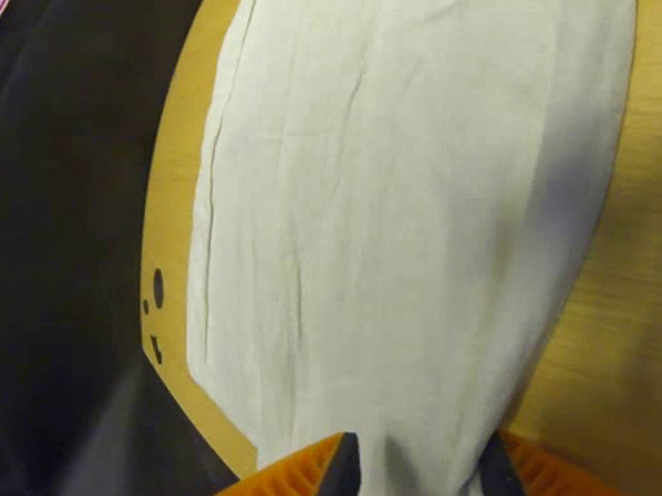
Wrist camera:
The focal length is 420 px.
Operator: Tell me how far into the scene point (x=178, y=389) sits, measured from the camera.
(A) 49.4 centimeters (B) 192.3 centimeters (C) 97.5 centimeters (D) 379.2 centimeters
Robot: A
Operator: Distance from camera: which is greater, point (x=307, y=268) or point (x=131, y=356)?
(A) point (x=131, y=356) (B) point (x=307, y=268)
Robot: A
Operator: Identify the one closer to the camera: point (x=123, y=395) or point (x=79, y=143).
(A) point (x=123, y=395) (B) point (x=79, y=143)
Robot: B
Operator: Tell which is farther away: point (x=83, y=213) or point (x=539, y=191).
(A) point (x=83, y=213) (B) point (x=539, y=191)
Robot: A
Operator: Point (x=123, y=395) to point (x=178, y=389), how far?
(A) 25.0 centimeters (B) 13.4 centimeters
Robot: A
